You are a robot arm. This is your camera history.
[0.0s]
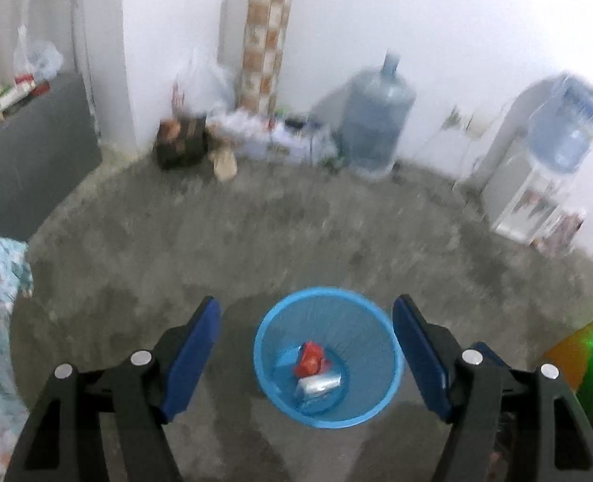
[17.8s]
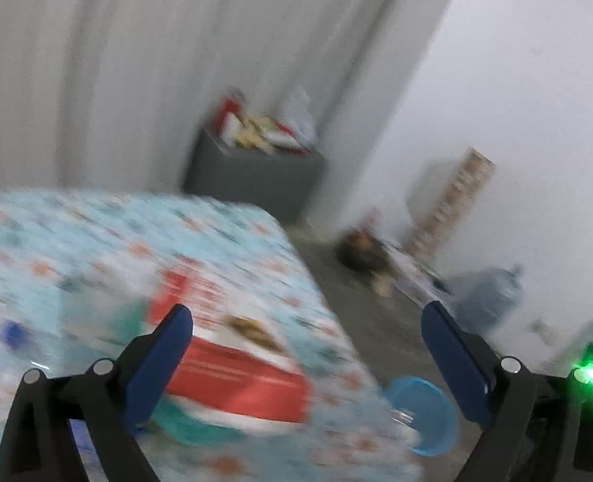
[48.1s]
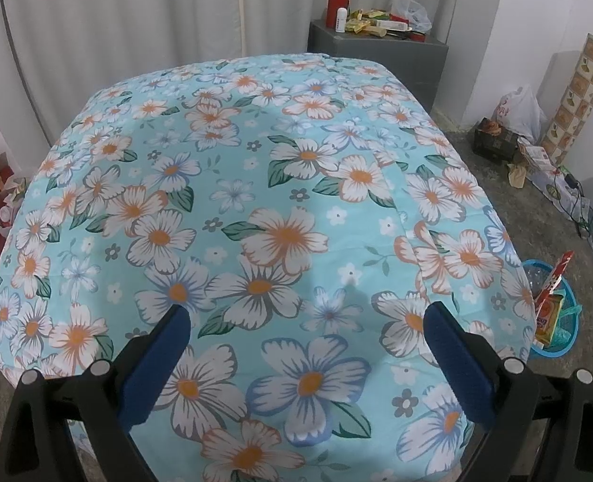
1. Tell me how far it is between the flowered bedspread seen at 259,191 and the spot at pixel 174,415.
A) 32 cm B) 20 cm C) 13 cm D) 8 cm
B)
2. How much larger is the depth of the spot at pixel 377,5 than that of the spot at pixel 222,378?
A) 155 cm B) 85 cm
B)
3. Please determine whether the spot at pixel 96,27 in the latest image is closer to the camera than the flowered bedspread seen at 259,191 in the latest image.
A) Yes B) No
B)
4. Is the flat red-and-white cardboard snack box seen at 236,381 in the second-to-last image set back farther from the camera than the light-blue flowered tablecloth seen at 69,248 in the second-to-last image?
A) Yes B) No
B)
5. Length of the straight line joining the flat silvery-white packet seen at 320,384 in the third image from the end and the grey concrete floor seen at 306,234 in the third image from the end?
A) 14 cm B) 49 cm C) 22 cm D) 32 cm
B)
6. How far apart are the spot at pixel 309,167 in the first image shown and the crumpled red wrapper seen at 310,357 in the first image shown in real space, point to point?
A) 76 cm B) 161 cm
A)
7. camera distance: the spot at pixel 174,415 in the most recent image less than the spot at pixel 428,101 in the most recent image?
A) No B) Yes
B)
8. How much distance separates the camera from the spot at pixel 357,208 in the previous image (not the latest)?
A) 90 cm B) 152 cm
B)
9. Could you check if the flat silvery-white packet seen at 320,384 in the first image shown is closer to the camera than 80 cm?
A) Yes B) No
A)
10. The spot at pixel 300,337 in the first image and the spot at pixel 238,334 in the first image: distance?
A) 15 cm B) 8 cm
A)
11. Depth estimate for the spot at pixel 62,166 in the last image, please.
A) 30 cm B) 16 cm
A)
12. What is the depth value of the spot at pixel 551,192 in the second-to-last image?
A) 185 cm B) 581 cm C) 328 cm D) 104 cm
D)
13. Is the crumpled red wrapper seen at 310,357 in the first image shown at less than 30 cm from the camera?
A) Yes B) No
B)
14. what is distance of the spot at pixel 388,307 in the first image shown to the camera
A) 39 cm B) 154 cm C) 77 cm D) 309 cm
C)
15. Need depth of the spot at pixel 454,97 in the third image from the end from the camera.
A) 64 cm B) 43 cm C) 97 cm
C)
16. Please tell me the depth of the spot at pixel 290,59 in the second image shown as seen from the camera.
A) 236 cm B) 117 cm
B)
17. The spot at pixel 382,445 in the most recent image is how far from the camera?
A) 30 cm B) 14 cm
B)
